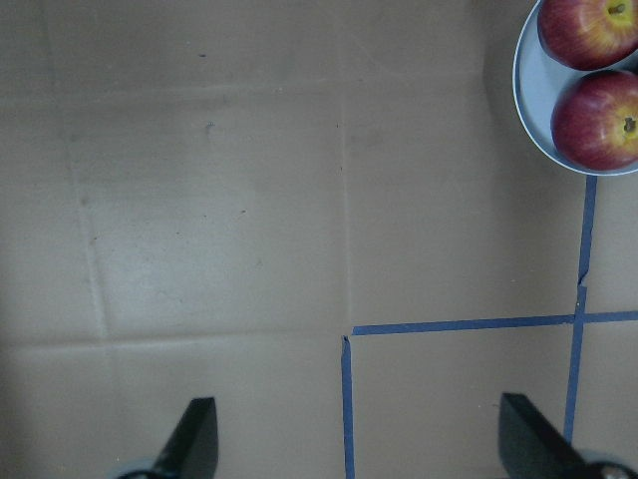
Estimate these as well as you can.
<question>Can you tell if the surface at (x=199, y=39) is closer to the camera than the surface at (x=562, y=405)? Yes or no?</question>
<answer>yes</answer>
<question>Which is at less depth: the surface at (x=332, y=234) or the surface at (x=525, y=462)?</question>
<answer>the surface at (x=525, y=462)</answer>
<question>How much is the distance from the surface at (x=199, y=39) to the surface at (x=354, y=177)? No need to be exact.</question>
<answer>0.18 metres</answer>
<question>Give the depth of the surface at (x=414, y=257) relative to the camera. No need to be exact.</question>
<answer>0.45 metres</answer>
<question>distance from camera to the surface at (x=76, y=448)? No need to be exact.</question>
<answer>0.50 metres</answer>
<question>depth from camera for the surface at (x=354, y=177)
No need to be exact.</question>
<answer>0.43 metres</answer>
